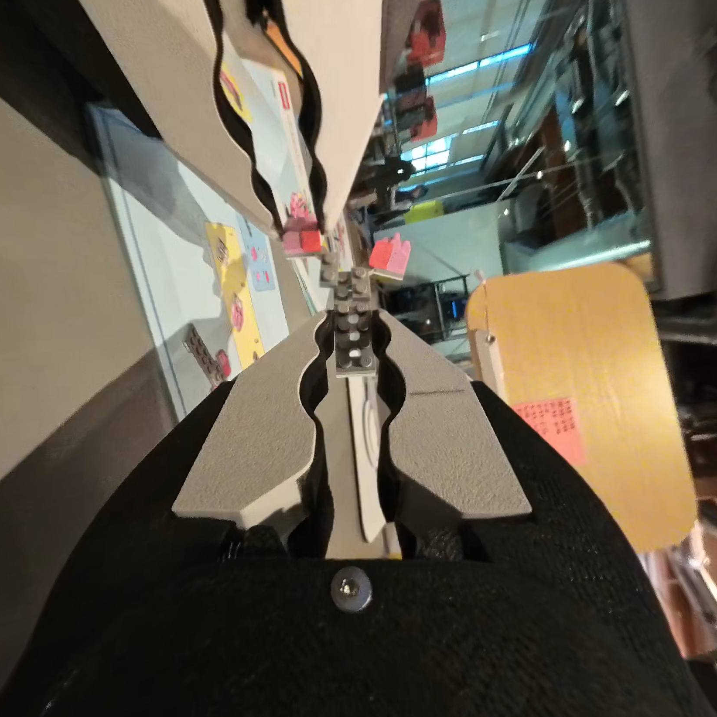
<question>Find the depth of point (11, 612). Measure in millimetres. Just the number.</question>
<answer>78</answer>
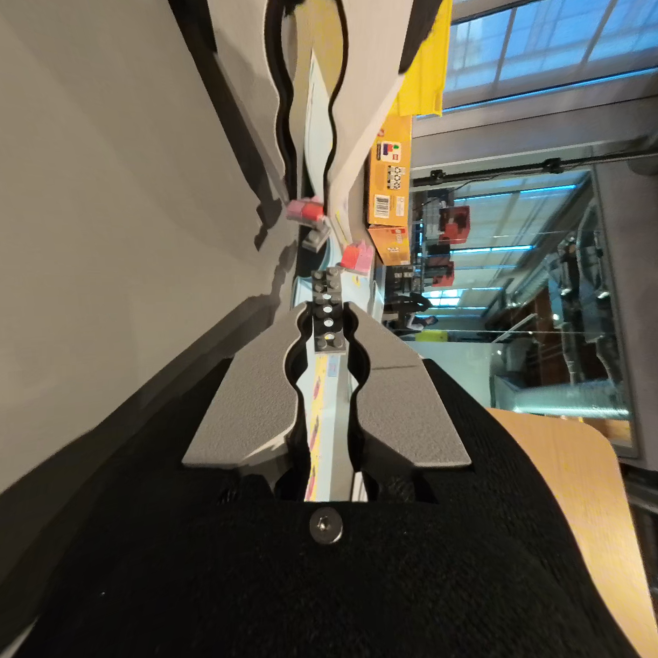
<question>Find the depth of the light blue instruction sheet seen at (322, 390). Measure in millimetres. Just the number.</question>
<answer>254</answer>
